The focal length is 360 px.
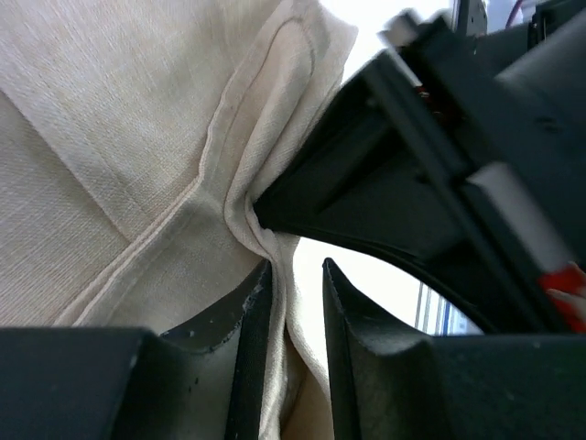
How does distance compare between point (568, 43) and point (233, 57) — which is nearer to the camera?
point (568, 43)

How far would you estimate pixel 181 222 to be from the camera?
138mm

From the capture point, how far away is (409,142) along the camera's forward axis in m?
0.10

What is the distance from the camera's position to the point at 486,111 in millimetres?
84

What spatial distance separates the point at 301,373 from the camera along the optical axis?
17.0 centimetres

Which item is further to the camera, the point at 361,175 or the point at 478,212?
the point at 361,175

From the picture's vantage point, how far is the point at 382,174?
120mm

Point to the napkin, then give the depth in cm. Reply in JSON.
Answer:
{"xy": [137, 155], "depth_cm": 13.0}

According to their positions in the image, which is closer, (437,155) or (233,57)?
(437,155)

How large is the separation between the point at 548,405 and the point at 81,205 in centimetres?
12.7

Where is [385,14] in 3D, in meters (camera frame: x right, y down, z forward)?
(0.067, -0.159, 0.273)

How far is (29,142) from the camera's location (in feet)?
0.35

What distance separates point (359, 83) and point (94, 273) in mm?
108

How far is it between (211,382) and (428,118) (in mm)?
84

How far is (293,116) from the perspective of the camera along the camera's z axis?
12.5cm

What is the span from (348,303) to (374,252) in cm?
2.7

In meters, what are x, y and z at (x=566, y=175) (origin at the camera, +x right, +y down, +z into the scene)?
(0.058, -0.010, 0.077)

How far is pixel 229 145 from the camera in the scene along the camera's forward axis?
0.15m
